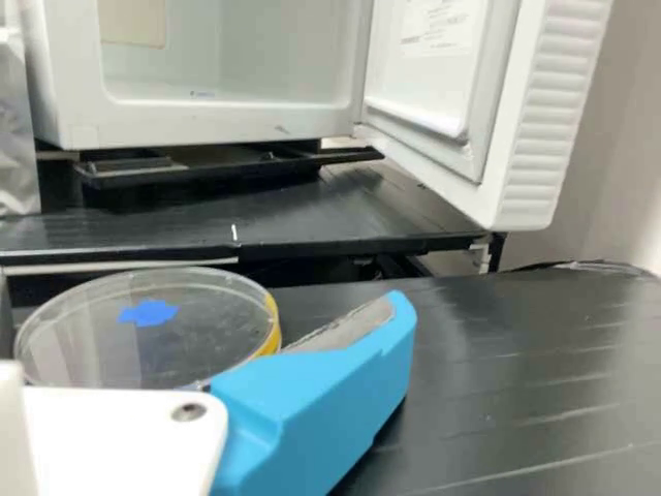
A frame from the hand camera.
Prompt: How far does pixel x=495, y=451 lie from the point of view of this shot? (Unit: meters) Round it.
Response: roughly 0.14 m

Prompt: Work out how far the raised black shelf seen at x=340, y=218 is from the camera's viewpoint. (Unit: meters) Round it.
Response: roughly 0.36 m

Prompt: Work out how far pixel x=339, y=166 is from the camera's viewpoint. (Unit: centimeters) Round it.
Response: roughly 52 cm

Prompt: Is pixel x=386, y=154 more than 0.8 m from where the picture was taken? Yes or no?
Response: no

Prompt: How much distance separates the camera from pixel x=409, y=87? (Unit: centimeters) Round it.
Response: roughly 37 cm

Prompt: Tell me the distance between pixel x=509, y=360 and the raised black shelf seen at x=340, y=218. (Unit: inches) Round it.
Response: roughly 8 in

